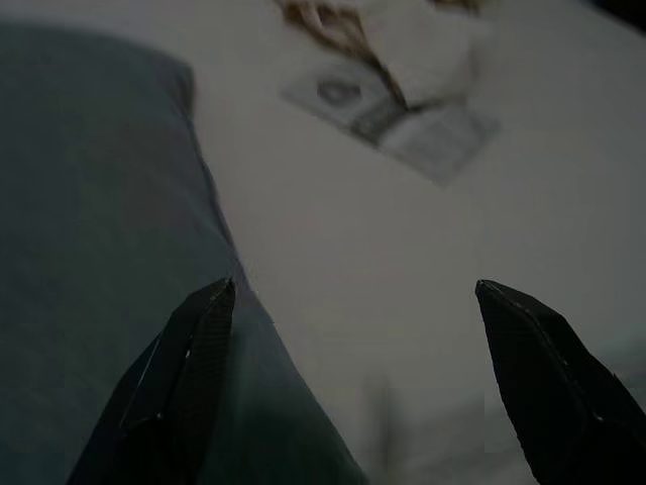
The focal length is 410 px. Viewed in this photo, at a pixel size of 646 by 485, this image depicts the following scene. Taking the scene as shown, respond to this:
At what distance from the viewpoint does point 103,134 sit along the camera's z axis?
9.60 inches

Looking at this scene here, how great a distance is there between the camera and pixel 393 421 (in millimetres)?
242

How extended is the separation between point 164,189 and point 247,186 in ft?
0.41

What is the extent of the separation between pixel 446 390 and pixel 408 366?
0.03 meters

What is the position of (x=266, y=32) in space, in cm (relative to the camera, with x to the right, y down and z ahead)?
(-7.8, -28.0, 56.1)

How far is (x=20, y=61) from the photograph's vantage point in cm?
25.3

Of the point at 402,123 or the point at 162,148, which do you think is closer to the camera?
the point at 162,148

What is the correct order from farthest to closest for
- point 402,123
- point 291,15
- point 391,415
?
point 291,15 → point 402,123 → point 391,415

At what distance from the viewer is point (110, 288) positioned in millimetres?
176

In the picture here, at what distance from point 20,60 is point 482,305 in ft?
0.99

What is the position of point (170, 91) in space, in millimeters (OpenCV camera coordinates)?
(-119, -113, 316)

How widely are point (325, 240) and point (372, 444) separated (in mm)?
148

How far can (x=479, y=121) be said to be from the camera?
45.5 cm

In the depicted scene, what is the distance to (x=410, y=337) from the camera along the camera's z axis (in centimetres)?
27.2

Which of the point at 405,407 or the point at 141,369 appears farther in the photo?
the point at 405,407

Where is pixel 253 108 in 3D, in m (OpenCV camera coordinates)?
(-0.074, -0.137, 0.436)

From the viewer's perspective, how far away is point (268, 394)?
0.517 ft

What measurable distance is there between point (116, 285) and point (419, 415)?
0.602ft

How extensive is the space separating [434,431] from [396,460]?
0.03m

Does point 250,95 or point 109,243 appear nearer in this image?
point 109,243

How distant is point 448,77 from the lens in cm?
44.9

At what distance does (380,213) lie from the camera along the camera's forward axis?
1.144 ft

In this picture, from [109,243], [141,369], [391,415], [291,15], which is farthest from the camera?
[291,15]
